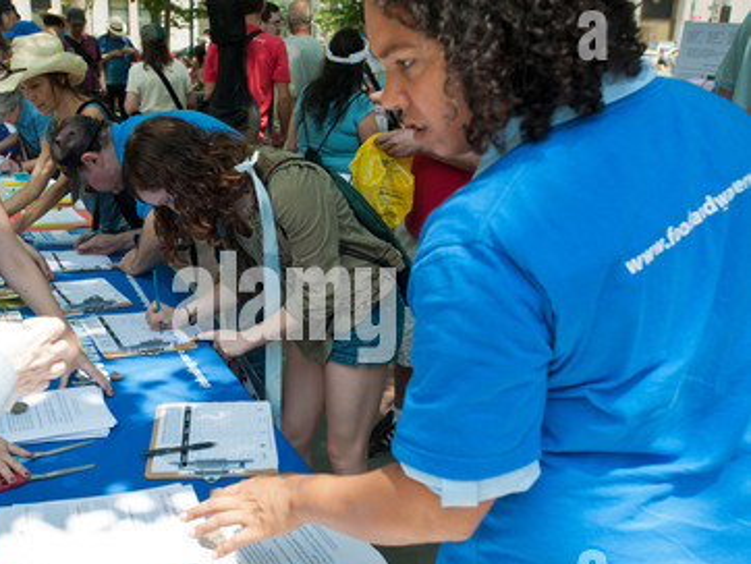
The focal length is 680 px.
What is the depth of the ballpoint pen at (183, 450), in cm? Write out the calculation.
Edge pixels: (141, 454), (215, 444)
Physical span parallel to the image plane: about 17.8 cm
Span in the image = sqrt((215 - 141)^2 + (454 - 444)^2) = 75 px
Distance from the camera = focal length * physical span / span in the image = 680 * 17.8 / 75 = 161.4 cm
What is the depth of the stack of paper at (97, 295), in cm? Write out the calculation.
Edge pixels: (58, 302), (125, 296)
Physical span parallel to the image plane: about 28.6 cm
Span in the image = sqrt((125 - 58)^2 + (302 - 296)^2) = 67 px
Distance from the camera = focal length * physical span / span in the image = 680 * 28.6 / 67 = 290.3 cm
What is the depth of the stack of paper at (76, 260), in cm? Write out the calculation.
Edge pixels: (46, 261), (112, 261)
Physical span parallel to the image plane: about 32.9 cm
Span in the image = 112 - 46 = 66 px
Distance from the camera = focal length * physical span / span in the image = 680 * 32.9 / 66 = 339.0 cm
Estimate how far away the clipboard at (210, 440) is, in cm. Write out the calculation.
Edge pixels: (143, 453), (277, 450)
Physical span parallel to the image plane: about 33.8 cm
Span in the image = sqrt((277 - 143)^2 + (453 - 450)^2) = 134 px
Distance from the camera = focal length * physical span / span in the image = 680 * 33.8 / 134 = 171.5 cm
